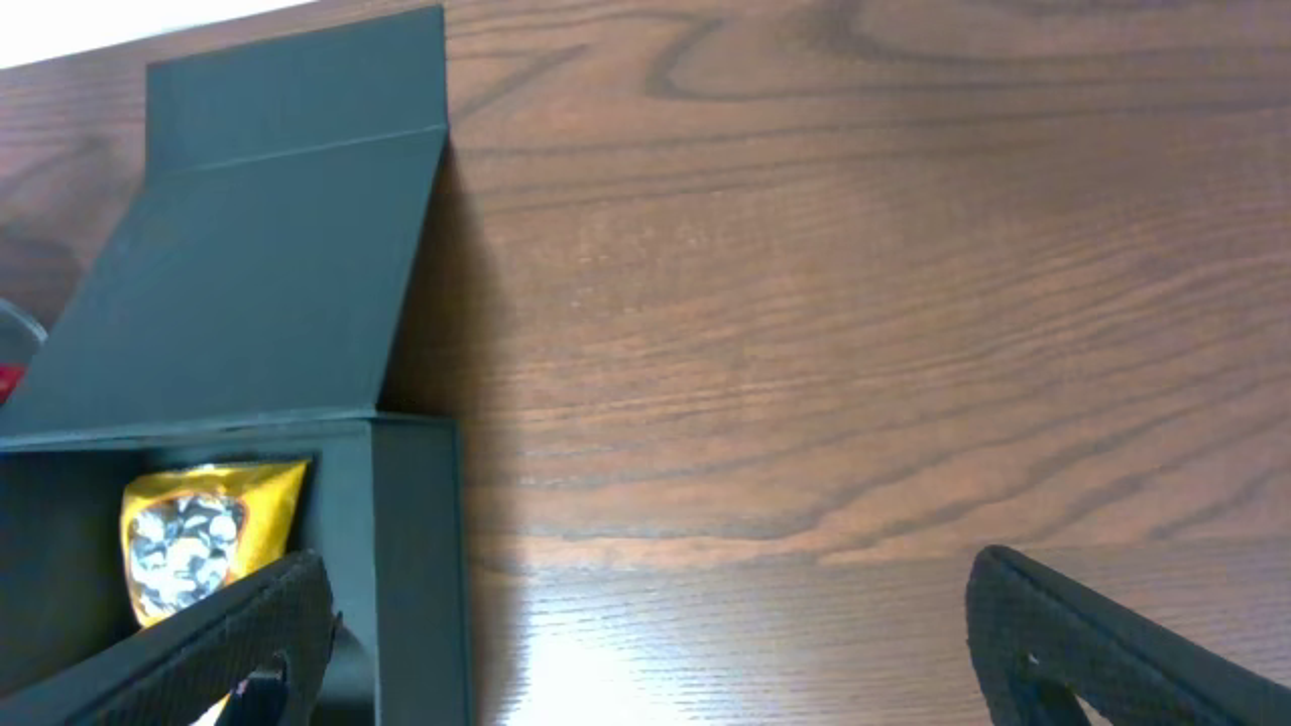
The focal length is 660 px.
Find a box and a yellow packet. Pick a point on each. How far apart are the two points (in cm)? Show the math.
Box: pixel (212, 355), depth ~ 30.6 cm
Yellow packet: pixel (208, 513), depth ~ 33.1 cm
Offset across the image ~ 8.2 cm
Depth offset = 33.1 - 30.6 = 2.5 cm
Distance = sqrt(offset across the image**2 + depth offset**2) = sqrt(8.2**2 + 2.5**2) = 8.6 cm
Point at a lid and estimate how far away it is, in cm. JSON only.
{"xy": [230, 321], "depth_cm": 31.7}
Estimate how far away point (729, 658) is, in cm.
31.5
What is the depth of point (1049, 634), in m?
0.073
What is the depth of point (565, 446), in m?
0.340
